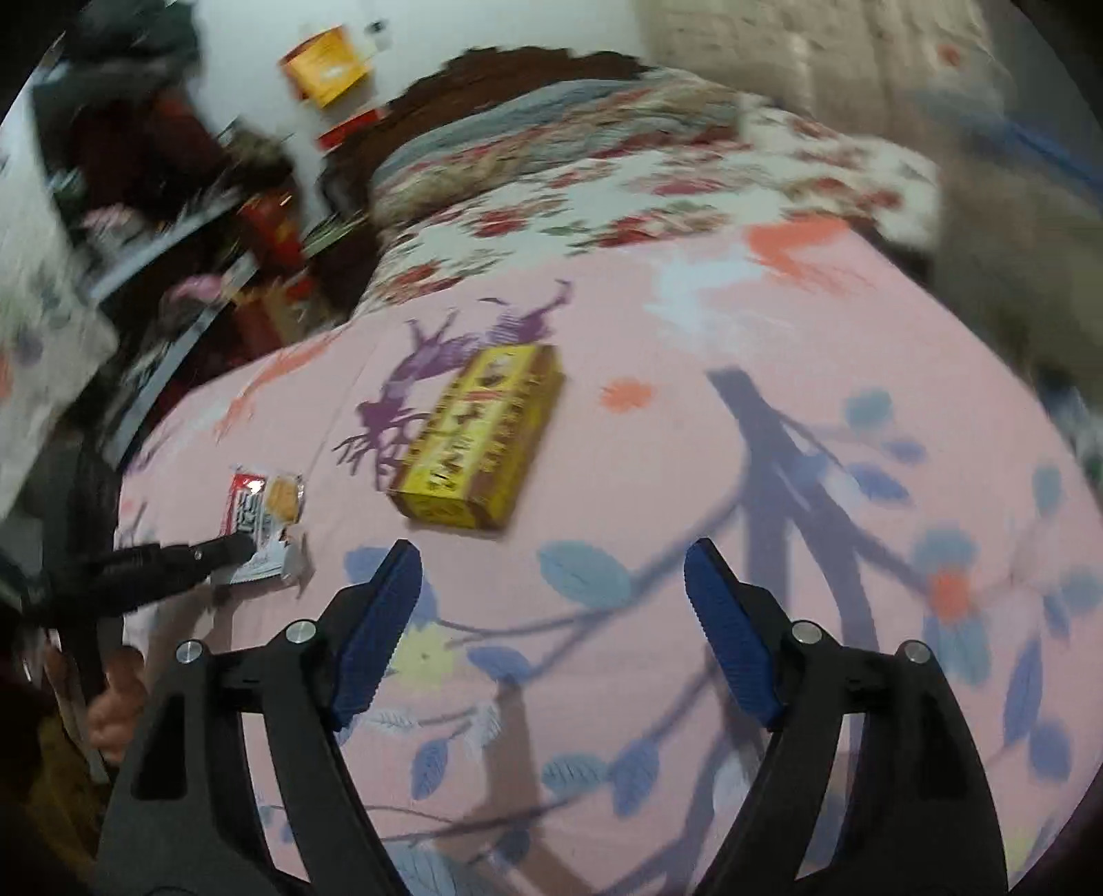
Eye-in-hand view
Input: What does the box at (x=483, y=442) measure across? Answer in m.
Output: approximately 0.065 m
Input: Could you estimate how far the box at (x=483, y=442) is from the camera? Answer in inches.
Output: approximately 8.3 in
